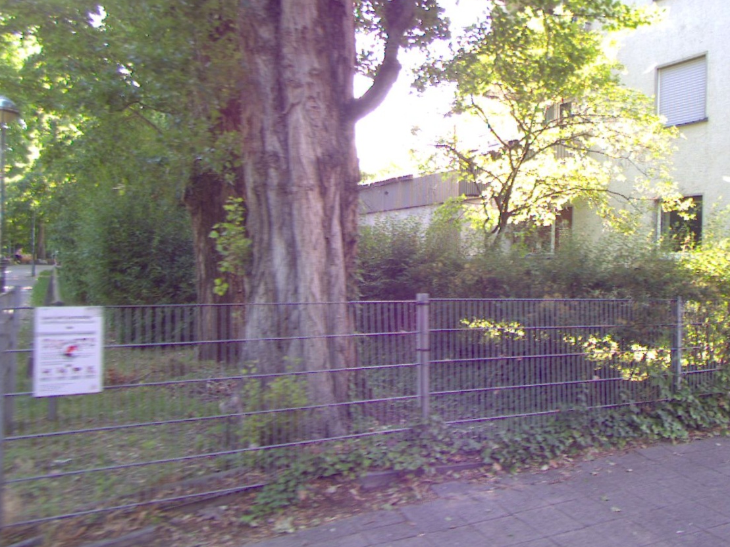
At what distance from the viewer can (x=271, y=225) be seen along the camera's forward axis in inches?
191

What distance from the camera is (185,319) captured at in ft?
32.9

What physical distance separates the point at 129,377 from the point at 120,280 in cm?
355

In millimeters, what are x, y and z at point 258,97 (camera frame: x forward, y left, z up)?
(4766, 768, 1229)

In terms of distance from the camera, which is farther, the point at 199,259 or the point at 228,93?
the point at 199,259

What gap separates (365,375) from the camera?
23.3ft

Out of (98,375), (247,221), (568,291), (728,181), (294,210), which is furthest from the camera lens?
(728,181)

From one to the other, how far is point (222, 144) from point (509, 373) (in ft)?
11.4

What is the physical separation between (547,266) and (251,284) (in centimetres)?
262

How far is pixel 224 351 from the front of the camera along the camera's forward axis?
8374 mm

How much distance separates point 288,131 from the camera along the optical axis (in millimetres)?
4648

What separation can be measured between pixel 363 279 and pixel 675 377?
15.7 feet

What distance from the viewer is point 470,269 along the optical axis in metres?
6.51

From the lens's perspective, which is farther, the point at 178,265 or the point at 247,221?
the point at 178,265

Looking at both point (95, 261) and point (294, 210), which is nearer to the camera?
point (294, 210)

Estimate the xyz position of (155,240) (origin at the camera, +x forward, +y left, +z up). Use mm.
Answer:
(10514, 3298, 501)

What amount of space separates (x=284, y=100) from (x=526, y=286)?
2605mm

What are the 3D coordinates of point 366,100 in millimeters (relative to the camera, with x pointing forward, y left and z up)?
(4919, -13, 1260)

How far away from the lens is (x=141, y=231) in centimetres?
1053

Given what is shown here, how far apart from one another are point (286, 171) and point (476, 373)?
2906mm

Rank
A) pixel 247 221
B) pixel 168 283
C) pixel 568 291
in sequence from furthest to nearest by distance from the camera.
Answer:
pixel 168 283
pixel 568 291
pixel 247 221

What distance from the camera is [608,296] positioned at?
17.0 feet

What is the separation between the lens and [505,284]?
598cm
